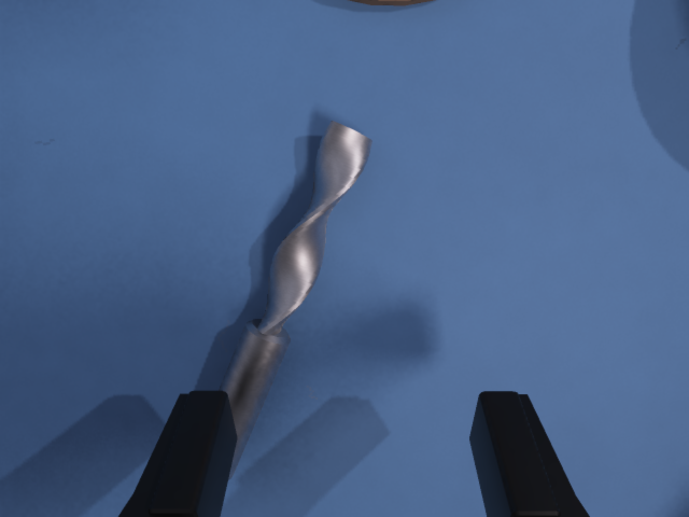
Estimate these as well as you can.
**Gripper needs to go left or right to reach the drill bit? Format: JSON**
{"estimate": "left"}

**Which one is closer to the fingertips here, the point at x=454, y=109 or the point at x=673, y=351? Format: JSON**
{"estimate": "point at x=454, y=109"}

**For alignment with the point at x=577, y=220, what lateral step should the arm take? Use cm. Format: JSON Positive means right.**
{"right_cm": 6.3}

**how far away is the drill bit from the camera in this shot
Use cm. Format: JSON**
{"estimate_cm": 12.3}

**Approach-axis distance from fingertips to the point at x=577, y=220, please. Use cm. Format: JSON**
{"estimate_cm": 4.6}

